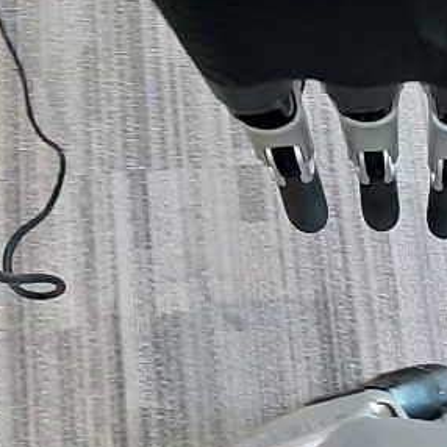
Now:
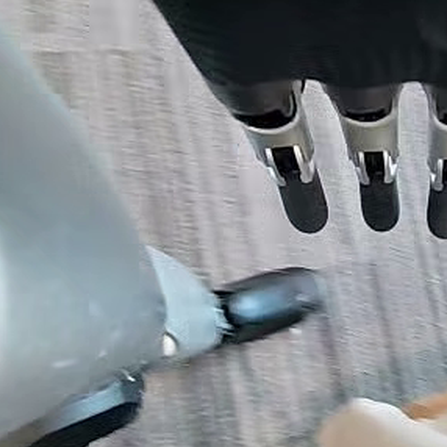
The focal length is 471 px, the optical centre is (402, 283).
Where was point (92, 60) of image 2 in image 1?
hidden
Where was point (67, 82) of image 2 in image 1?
[256, 186]
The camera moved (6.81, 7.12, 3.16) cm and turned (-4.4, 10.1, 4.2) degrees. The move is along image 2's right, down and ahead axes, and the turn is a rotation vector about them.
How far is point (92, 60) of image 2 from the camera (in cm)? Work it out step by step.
Same point in image 1: hidden, so can't triangulate
Estimated depth ≈ 53.3 cm
